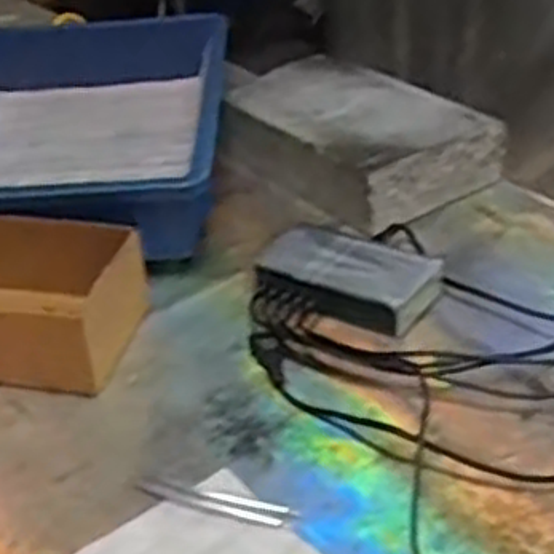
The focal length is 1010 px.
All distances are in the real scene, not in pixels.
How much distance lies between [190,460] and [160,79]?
1.757ft

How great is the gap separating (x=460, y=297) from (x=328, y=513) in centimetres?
22.5

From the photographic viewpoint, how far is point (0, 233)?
2.450ft

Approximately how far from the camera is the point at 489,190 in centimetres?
87.2

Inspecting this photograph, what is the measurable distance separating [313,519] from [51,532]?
15.4 cm

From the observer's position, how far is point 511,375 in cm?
67.3

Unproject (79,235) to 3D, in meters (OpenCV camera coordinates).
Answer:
(-0.145, -0.030, 0.736)

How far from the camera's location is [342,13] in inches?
71.46

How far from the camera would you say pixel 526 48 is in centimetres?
168.3

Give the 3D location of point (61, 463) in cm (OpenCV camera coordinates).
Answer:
(-13.7, 11.9, 63.2)

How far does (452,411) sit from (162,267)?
0.279 metres

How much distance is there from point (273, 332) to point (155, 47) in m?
0.460

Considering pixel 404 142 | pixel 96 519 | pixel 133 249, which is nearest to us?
pixel 96 519

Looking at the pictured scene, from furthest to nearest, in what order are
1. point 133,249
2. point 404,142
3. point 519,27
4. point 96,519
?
point 519,27 > point 404,142 > point 133,249 > point 96,519

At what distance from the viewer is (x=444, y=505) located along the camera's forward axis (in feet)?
1.914

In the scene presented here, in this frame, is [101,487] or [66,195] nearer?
[101,487]

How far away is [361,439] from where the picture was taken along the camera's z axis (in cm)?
63.4

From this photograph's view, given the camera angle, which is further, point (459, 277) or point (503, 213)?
point (503, 213)

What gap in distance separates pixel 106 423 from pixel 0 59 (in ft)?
1.784

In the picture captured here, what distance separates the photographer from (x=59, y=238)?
2.433 feet

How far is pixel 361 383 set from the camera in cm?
67.9

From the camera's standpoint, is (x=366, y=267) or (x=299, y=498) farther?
(x=366, y=267)

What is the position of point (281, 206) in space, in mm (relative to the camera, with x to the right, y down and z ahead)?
(4, -61, 874)
